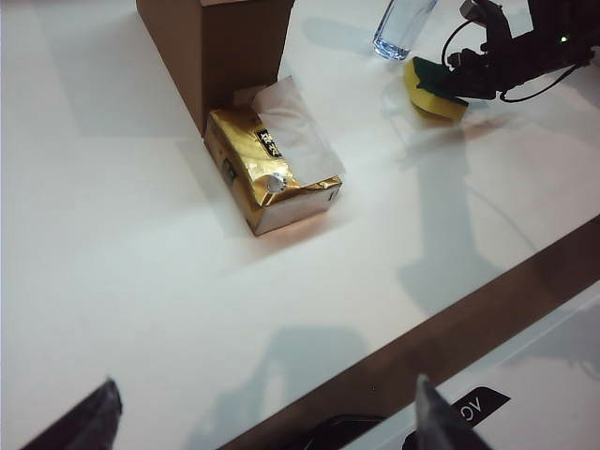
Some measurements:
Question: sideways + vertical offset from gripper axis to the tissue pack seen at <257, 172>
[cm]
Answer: left: 4.6 cm and down: 8.4 cm

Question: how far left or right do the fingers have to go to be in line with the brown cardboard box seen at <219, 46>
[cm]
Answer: left: 7.9 cm

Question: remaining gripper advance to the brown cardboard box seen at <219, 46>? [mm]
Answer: 375 mm

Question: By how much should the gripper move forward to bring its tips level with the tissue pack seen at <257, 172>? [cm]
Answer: 34.1 cm

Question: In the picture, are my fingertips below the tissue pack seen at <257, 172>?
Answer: yes

